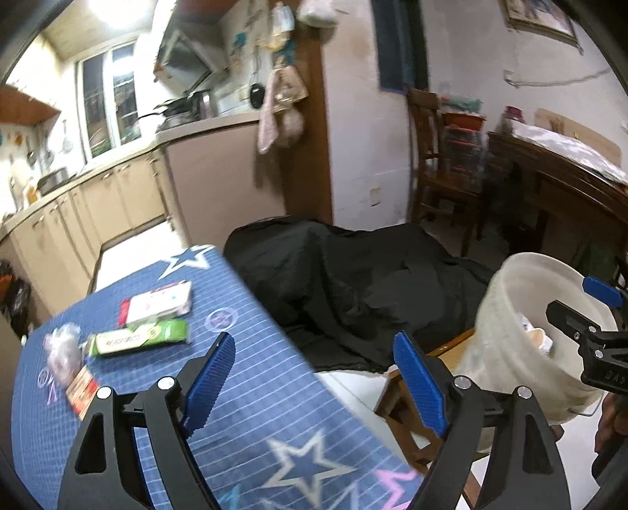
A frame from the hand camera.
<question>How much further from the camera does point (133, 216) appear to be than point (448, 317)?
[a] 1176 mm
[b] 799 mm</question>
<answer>a</answer>
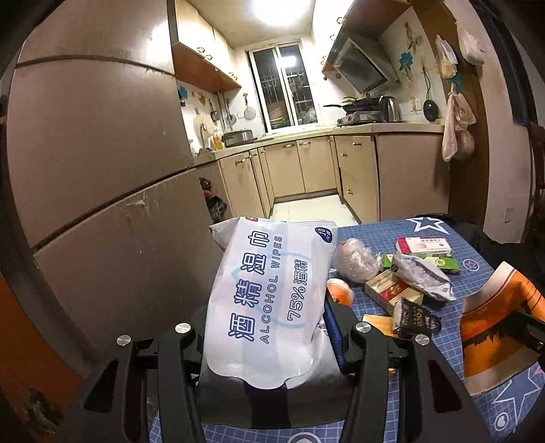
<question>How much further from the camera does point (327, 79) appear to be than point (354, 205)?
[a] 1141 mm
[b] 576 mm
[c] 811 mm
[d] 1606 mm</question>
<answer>b</answer>
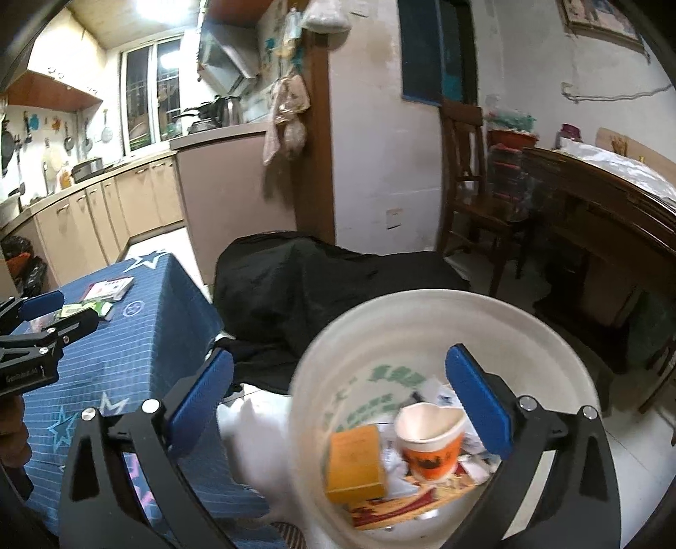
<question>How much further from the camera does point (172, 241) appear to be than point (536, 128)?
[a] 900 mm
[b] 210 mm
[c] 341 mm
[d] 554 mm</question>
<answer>a</answer>
